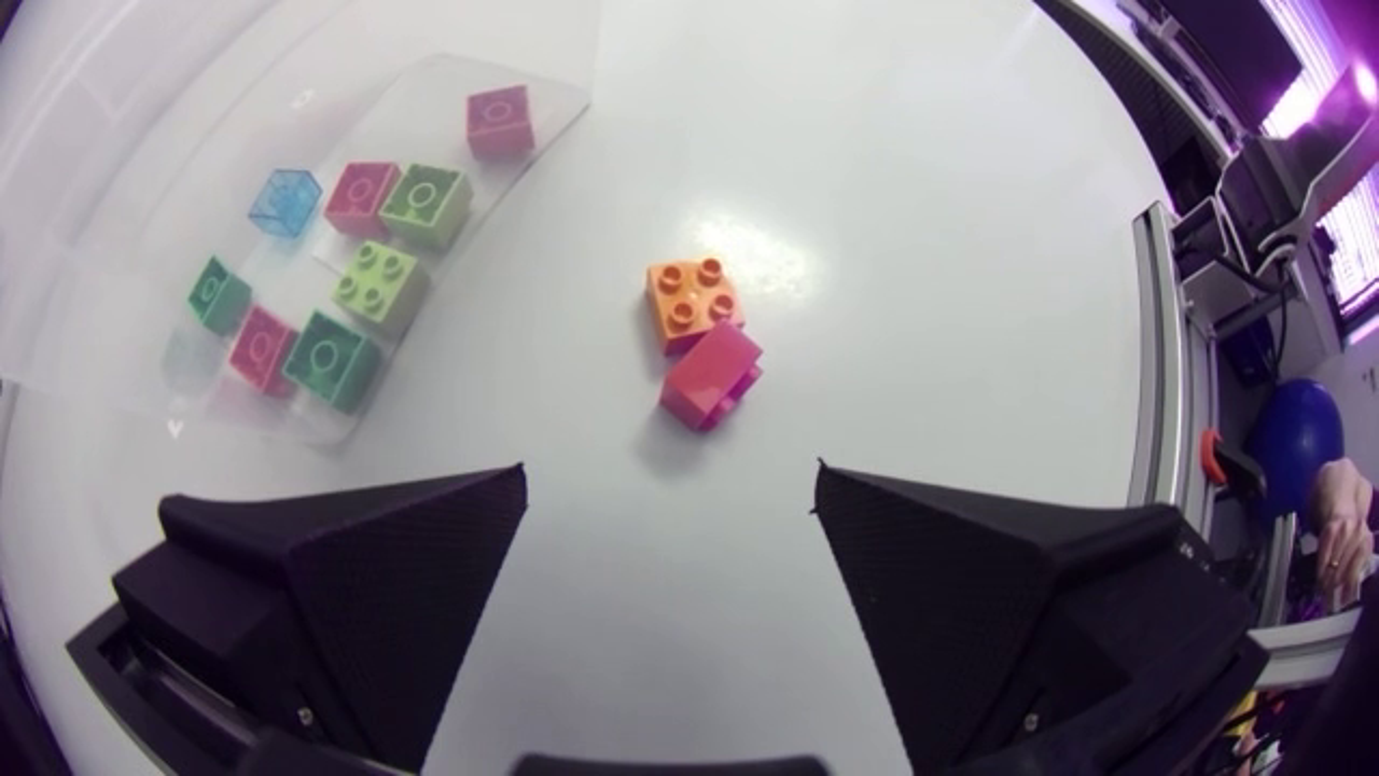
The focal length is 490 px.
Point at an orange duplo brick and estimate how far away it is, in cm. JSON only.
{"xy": [692, 294], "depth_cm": 18.7}
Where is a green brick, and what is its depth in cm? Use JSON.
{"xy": [332, 358], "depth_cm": 16.1}
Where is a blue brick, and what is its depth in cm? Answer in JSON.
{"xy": [294, 197], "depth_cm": 17.0}
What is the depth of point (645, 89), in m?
0.252
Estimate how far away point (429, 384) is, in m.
0.187
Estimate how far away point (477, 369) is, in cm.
19.1
